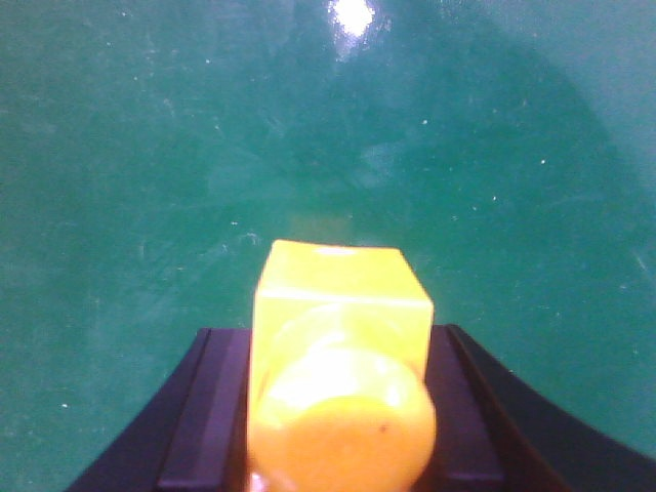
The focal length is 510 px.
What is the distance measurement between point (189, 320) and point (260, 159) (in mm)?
67

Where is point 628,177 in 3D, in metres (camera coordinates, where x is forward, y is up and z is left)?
(0.197, 0.020, -0.117)

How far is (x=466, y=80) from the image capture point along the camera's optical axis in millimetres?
191

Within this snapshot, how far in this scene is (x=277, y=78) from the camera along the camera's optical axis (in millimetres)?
187

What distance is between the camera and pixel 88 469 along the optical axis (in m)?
0.078

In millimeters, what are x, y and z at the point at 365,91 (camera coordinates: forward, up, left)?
(189, 52, -15)

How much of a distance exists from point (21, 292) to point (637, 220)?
0.236m

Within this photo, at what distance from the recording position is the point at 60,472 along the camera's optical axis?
0.647ft

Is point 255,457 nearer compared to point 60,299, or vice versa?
point 255,457

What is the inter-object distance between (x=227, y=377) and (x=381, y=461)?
0.034 metres

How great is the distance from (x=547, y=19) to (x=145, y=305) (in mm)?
185

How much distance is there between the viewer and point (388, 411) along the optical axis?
0.259 feet

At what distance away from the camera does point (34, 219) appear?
0.188m

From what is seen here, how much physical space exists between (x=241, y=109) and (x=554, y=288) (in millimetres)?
138

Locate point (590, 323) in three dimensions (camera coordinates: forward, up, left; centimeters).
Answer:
(20.1, -3.7, -10.4)

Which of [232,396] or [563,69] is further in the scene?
[563,69]

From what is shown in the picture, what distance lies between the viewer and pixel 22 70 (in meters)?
0.183

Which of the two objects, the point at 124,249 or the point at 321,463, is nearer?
the point at 321,463

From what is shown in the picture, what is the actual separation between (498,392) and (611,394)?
14.7cm

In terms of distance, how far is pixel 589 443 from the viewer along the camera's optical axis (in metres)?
0.074

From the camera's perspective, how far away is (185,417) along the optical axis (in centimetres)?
8.5
